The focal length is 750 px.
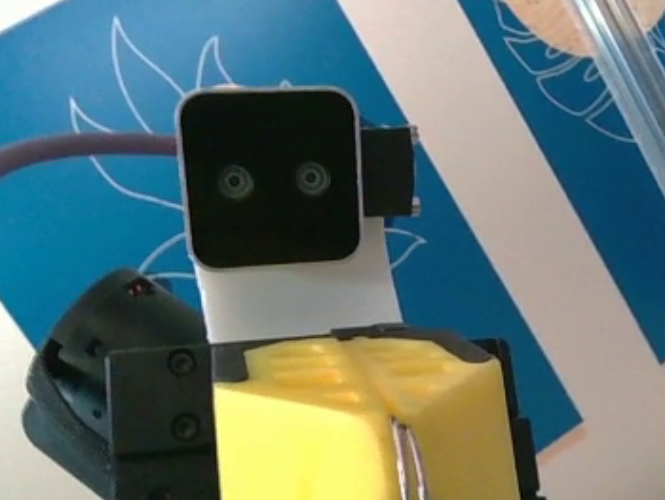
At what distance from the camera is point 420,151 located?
0.756 metres

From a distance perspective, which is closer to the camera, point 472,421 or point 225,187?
point 472,421

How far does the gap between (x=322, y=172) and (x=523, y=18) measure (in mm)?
658

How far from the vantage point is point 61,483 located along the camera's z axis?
0.701 metres

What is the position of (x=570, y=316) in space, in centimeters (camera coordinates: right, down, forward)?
(25.3, 7.0, 77.0)

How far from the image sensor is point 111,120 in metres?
0.719

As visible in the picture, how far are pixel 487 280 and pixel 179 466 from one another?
0.620 meters

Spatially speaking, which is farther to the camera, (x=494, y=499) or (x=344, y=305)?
(x=344, y=305)

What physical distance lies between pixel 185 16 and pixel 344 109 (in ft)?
1.952

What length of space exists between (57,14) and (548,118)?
1.563ft

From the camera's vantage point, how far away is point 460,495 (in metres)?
0.103

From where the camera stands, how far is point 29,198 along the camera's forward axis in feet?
2.320

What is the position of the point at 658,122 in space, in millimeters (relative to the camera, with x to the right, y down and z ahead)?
(339, -133, 759)

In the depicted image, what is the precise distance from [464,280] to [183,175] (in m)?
0.609

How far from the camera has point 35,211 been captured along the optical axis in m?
0.707

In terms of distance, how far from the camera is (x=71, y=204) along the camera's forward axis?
0.711 metres

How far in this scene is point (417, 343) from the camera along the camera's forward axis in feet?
0.497

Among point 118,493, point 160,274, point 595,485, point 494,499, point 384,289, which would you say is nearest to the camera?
point 494,499

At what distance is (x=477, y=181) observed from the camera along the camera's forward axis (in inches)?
30.01

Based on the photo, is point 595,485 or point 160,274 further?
point 595,485

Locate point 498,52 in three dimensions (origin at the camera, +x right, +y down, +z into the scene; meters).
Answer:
(0.171, -0.200, 0.769)

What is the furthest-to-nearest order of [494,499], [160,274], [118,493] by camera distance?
[160,274] > [118,493] > [494,499]

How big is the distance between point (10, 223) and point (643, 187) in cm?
62.8
